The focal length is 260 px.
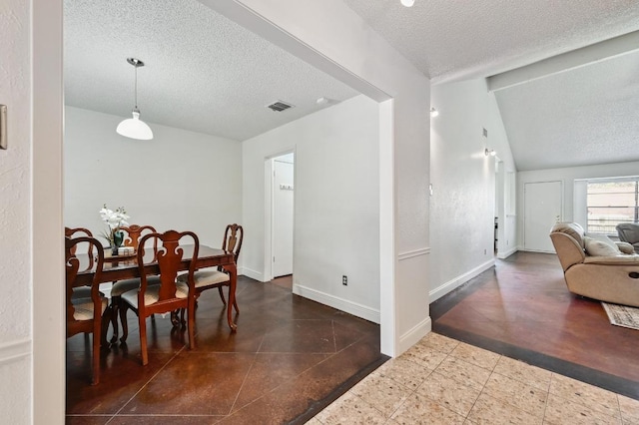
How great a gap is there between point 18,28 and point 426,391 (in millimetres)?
2488

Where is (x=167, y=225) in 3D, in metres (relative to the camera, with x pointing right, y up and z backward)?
(-2.34, -0.21, -4.03)

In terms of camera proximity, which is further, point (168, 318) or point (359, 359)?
point (168, 318)

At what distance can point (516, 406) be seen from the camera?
160 centimetres

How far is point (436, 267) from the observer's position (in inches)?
137

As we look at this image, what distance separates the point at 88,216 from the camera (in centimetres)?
342

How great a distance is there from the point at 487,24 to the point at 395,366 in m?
2.55

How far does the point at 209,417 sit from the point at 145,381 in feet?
2.19

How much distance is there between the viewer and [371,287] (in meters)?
2.88

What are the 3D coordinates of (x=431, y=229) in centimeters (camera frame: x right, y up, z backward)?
(143, -22, -332)

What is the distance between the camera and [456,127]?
4039 millimetres

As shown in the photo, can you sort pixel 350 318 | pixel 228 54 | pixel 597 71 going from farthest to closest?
pixel 597 71
pixel 350 318
pixel 228 54

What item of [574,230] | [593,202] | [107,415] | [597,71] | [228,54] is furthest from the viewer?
[593,202]

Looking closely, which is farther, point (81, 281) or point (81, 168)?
point (81, 168)

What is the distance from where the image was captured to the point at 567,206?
23.5ft

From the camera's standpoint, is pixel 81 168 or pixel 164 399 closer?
pixel 164 399

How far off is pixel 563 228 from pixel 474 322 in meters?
2.21

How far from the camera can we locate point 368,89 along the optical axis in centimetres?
195

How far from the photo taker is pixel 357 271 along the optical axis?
303 centimetres

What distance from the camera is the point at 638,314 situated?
9.54 feet

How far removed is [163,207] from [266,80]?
8.57ft

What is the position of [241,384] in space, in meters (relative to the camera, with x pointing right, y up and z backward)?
(-0.54, -1.19, -1.82)

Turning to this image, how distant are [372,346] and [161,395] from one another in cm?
162
